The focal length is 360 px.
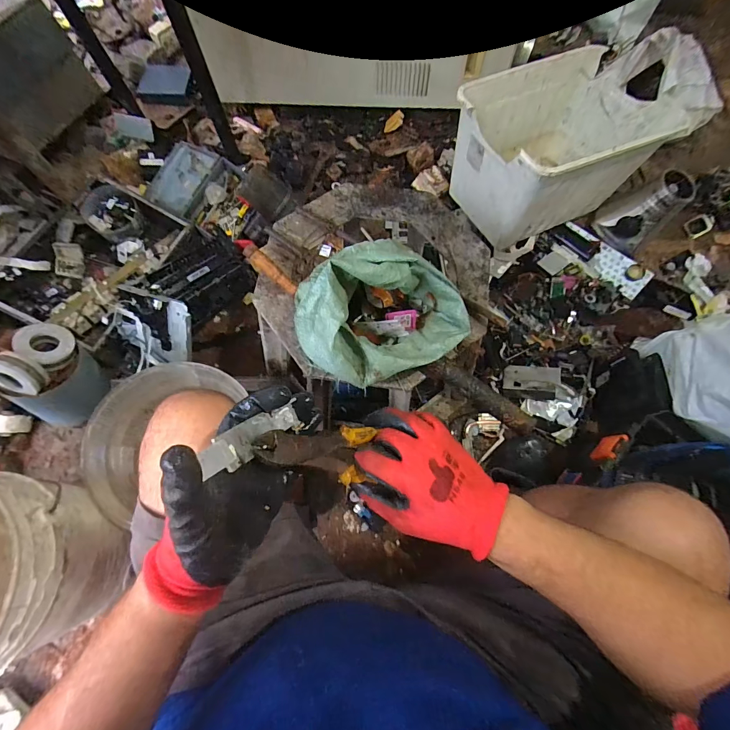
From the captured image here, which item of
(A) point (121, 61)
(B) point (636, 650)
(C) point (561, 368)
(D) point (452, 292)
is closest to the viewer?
(B) point (636, 650)

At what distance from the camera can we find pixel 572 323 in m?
0.97

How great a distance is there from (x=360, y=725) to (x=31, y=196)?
149.4 cm

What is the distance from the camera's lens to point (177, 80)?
1231mm

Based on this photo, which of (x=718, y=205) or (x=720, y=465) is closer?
(x=720, y=465)

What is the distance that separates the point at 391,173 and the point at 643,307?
0.81 m

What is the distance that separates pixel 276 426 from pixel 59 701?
0.722ft

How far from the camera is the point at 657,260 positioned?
40.58 inches

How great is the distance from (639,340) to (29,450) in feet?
4.89

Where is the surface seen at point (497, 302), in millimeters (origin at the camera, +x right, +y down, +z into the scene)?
(366, -174, 1013)

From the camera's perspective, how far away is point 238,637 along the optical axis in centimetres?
34.7

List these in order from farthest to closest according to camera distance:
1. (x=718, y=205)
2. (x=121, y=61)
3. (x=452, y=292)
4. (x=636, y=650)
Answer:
(x=121, y=61)
(x=718, y=205)
(x=452, y=292)
(x=636, y=650)

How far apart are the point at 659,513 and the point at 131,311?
0.96 meters

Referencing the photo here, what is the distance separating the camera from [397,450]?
1.039 feet

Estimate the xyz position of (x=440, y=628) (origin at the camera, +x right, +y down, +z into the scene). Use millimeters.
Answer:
(79, 276, 375)

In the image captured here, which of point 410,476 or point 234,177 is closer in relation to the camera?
point 410,476

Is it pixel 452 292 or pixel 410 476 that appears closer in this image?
pixel 410 476

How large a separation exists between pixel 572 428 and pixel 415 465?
0.69 metres

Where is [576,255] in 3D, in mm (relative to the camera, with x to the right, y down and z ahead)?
(571, -296, 993)

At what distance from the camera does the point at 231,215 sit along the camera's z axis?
3.368 ft

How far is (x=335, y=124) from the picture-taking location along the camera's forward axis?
1180mm

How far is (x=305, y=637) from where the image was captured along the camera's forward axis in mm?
369

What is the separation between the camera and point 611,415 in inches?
32.05
